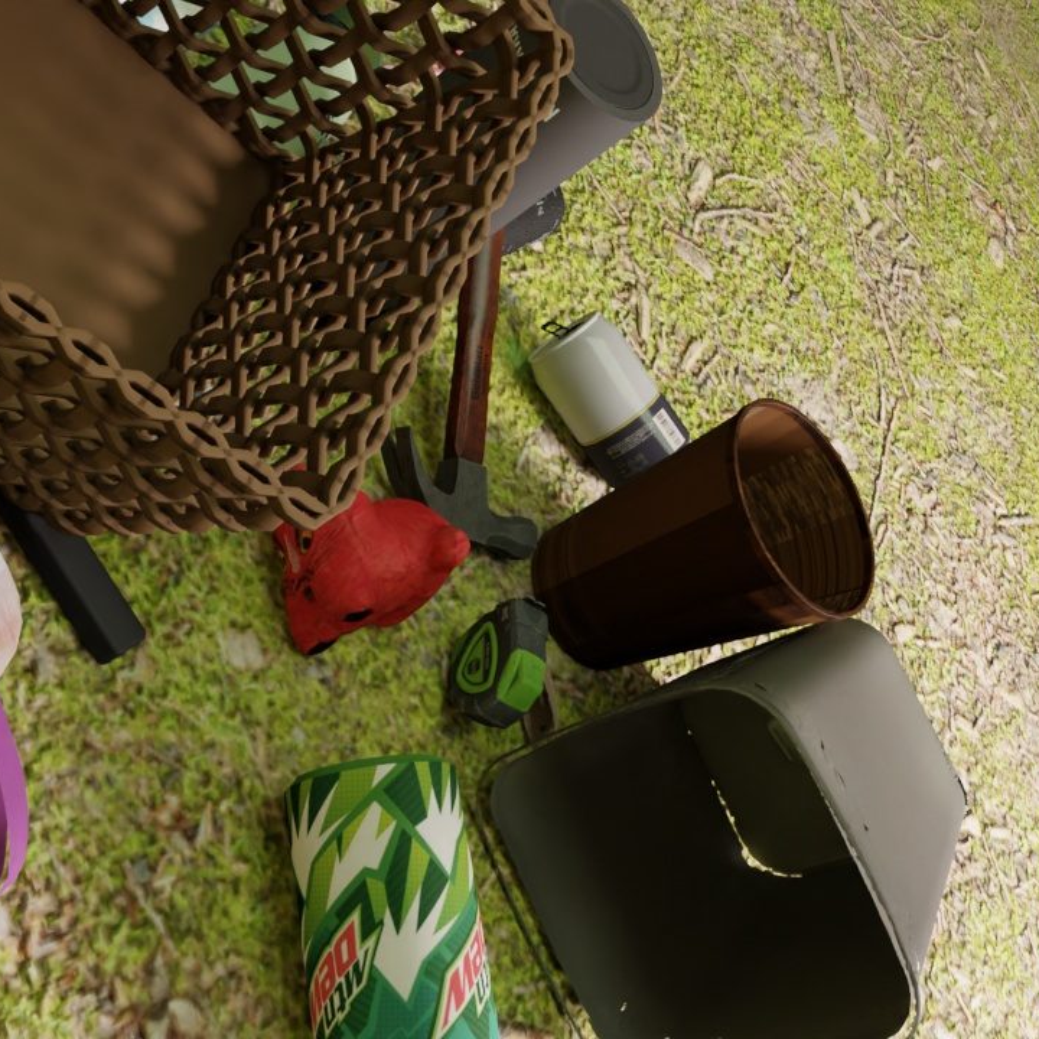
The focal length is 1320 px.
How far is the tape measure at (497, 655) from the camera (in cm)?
73.7
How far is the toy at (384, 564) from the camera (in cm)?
70.2
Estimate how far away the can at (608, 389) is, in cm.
89.5
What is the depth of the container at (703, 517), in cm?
80.0
